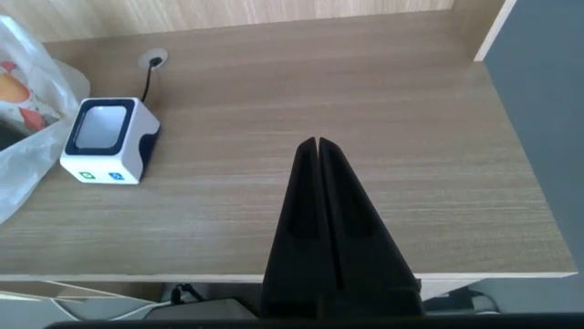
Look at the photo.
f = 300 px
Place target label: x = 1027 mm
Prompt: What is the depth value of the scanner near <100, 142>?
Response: 0.399 meters.

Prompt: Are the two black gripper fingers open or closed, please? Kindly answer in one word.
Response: Closed

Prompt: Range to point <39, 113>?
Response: 0.452 meters.

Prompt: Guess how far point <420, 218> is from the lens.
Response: 0.369 meters.

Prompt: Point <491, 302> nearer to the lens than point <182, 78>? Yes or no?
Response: No.

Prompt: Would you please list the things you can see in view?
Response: I can see a wooden surface, a white and dark blue device, a black cable, a plastic bag and a black gripper.

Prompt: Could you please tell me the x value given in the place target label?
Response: The x value given in the label is 1027 mm.

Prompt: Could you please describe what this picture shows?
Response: A black gripper points over a mostly bare wooden surface, with a small white and dark blue device and a plastic bag on the left.

